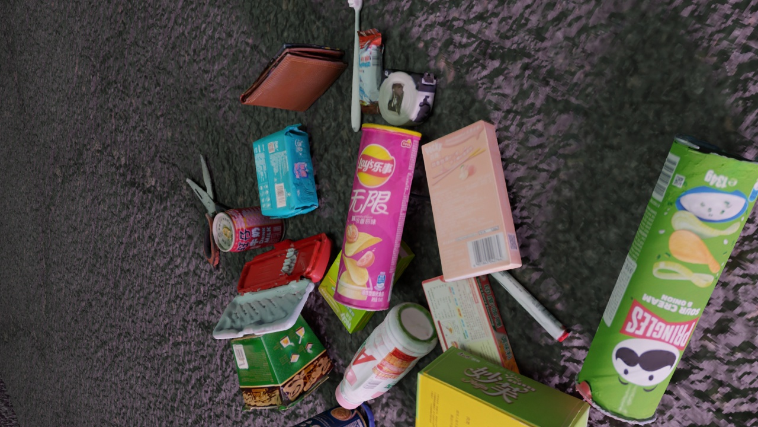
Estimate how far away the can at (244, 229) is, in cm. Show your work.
Edges: (212, 234), (285, 225)
True span parallel to the image plane ~ 11.4 cm
Apparent span = sqrt((285 - 212)**2 + (234 - 225)**2) = 74 px
Focal length ~ 540 px
Depth = focal length * true span / apparent span = 540 * 11.4 / 74 = 83.2 cm
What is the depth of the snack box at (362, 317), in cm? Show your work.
Edges: (405, 242), (344, 327)
True span parallel to the image plane ~ 14.0 cm
Apparent span = sqrt((405 - 344)**2 + (327 - 242)**2) = 105 px
Depth = focal length * true span / apparent span = 540 * 14.0 / 105 = 72.0 cm
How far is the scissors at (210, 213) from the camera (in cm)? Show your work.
Edges: (199, 155), (215, 268)
True span parallel to the image plane ~ 20.8 cm
Apparent span = sqrt((215 - 199)**2 + (268 - 155)**2) = 114 px
Depth = focal length * true span / apparent span = 540 * 20.8 / 114 = 98.5 cm
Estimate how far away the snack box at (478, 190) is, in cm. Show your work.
Edges: (456, 130), (485, 274)
True span parallel to the image plane ~ 15.7 cm
Apparent span = sqrt((485 - 456)**2 + (274 - 130)**2) = 147 px
Depth = focal length * true span / apparent span = 540 * 15.7 / 147 = 57.7 cm
